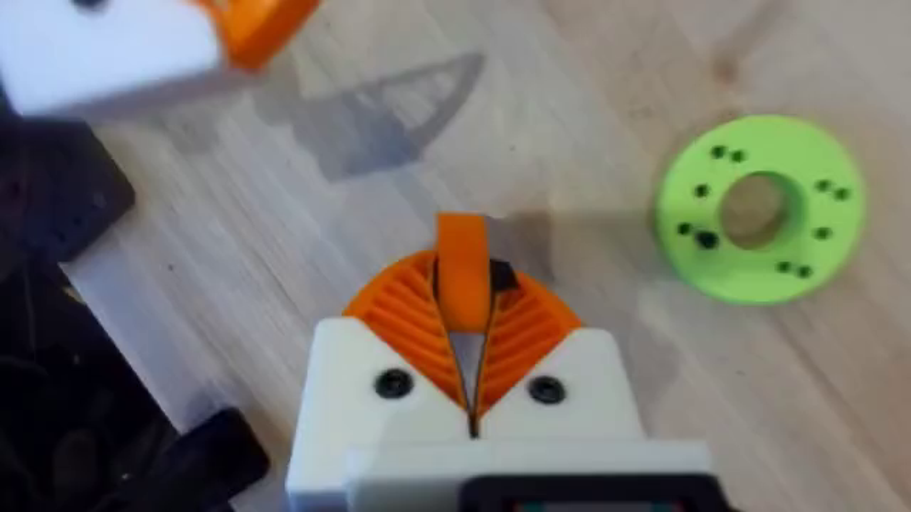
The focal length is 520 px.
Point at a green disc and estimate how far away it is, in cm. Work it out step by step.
Location: (773, 147)
Opposite edges: (722, 127), (799, 293)
Span in pixels = √((799 - 722)² + (293 - 127)²) = 183 px
Real span ≈ 8.5 cm
Depth = focal length × real span / span in pixels = 520 × 8.5 / 183 = 24.2 cm
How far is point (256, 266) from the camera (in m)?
0.298
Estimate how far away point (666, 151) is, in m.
0.261
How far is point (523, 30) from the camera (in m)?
0.265
